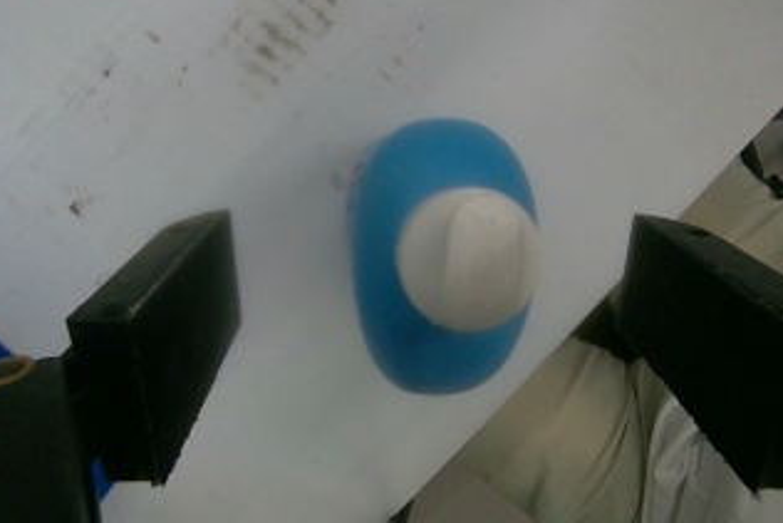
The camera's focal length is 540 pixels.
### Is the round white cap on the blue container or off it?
The white cap is on the blue container.

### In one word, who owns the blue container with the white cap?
Unknown

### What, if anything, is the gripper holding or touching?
The gripper isn't holding anything, as there is a gap between each jaw and the blue object.

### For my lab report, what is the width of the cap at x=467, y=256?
My estimate is 29 millimetres.

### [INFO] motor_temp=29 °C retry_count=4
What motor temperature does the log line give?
The log line gives a motor temperature of 29 °C.

